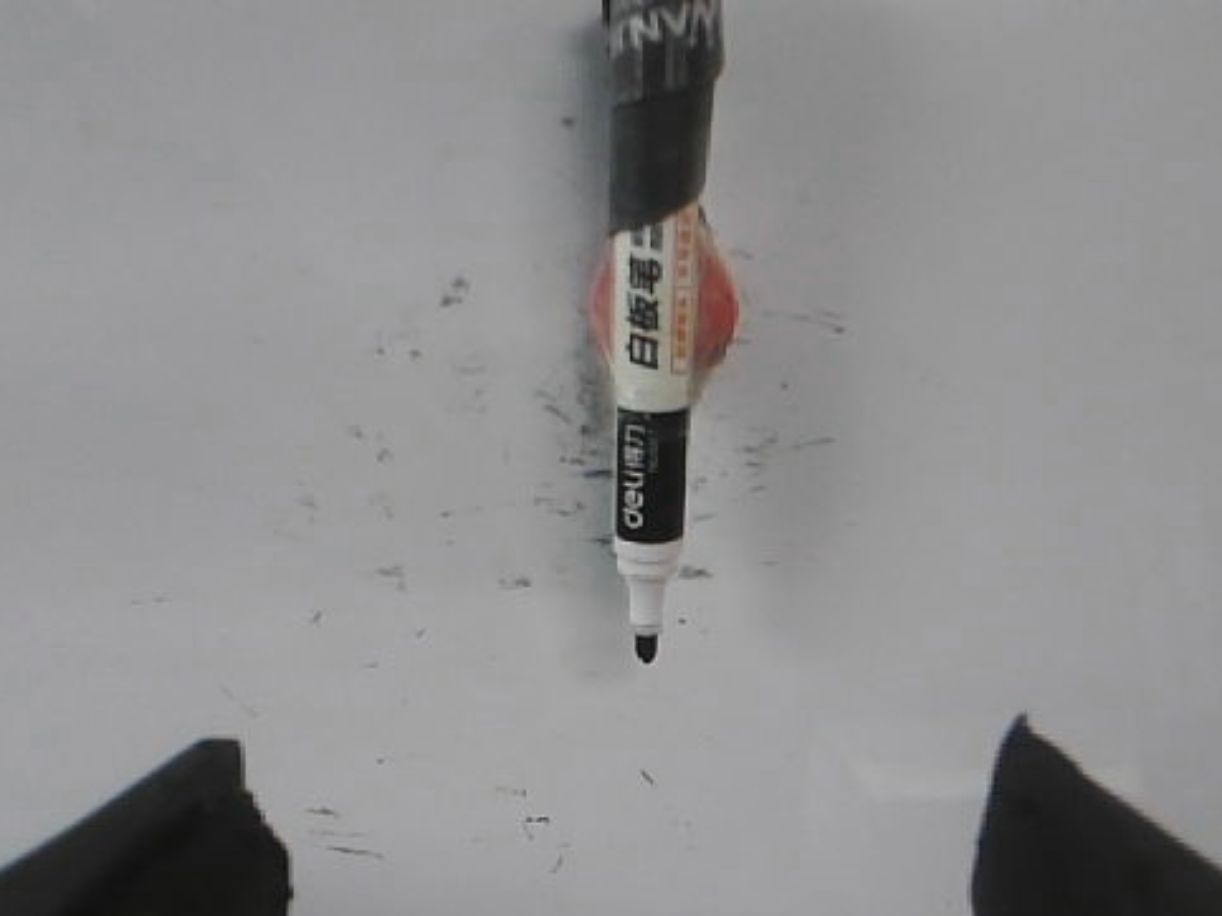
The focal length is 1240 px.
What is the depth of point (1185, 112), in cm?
24.3
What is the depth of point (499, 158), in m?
0.25
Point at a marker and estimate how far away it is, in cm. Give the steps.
Location: (664, 289)
Edges: (593, 331), (732, 331)
Size in pixels = 732 - 593 = 139 px
Actual size ≈ 2.8 cm
Distance = focal length × actual size / size in pixels = 1240 × 2.8 / 139 = 25.0 cm
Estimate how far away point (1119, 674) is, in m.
0.29
